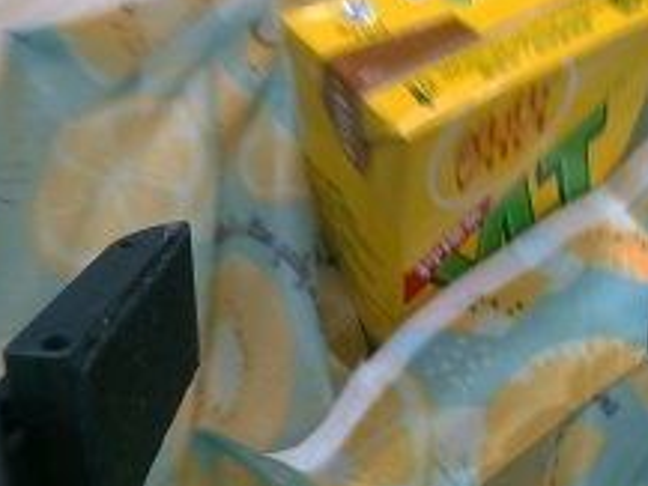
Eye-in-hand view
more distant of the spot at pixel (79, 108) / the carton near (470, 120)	spot at pixel (79, 108)
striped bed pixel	not in view
